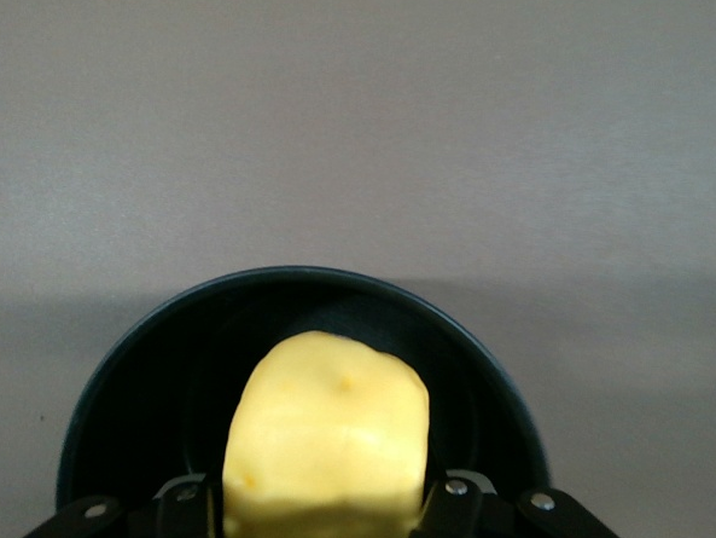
Find the potato. Give the pixel, then the depth in cm.
(326, 449), 11.6 centimeters
How far into the scene is the spot at (77, 514), counting from the camera?
10.4 centimeters.
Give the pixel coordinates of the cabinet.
I don't see the cabinet anywhere in the frame.
Looking at this photo, would you say the spot at (403, 271) is nearer to the camera than the spot at (506, 464)? Return a boolean.
False
